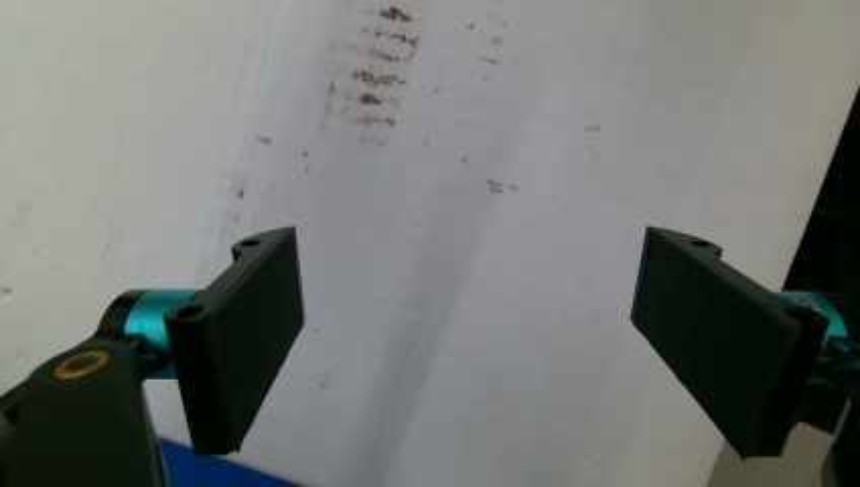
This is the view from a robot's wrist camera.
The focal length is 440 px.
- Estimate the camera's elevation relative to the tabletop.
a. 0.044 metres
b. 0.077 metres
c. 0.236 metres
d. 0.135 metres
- c. 0.236 metres
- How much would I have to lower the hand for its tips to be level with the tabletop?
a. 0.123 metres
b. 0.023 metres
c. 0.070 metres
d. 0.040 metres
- a. 0.123 metres
